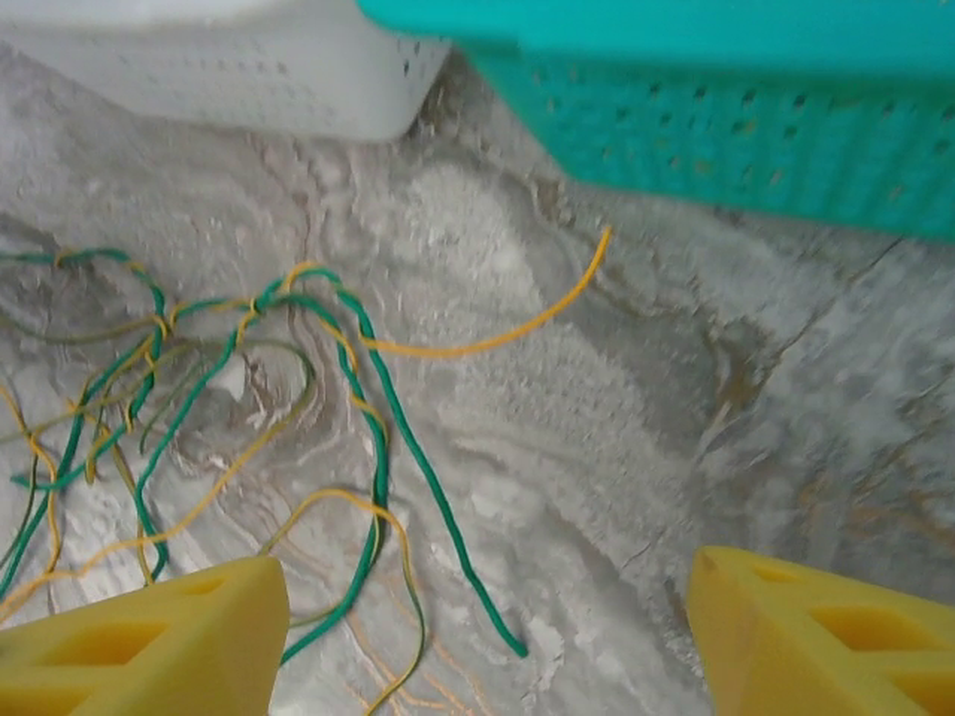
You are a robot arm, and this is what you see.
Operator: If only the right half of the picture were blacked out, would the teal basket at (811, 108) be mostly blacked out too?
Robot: yes
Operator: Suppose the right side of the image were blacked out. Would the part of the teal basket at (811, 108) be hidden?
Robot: yes
